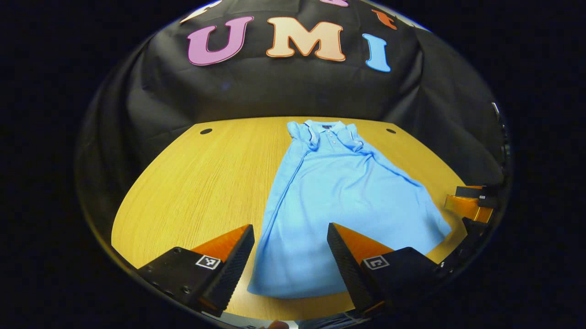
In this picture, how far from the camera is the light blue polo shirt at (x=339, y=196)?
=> Its depth is about 242 mm.
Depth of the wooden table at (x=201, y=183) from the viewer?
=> 263 mm or so.
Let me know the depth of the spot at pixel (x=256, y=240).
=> 176 mm, roughly.
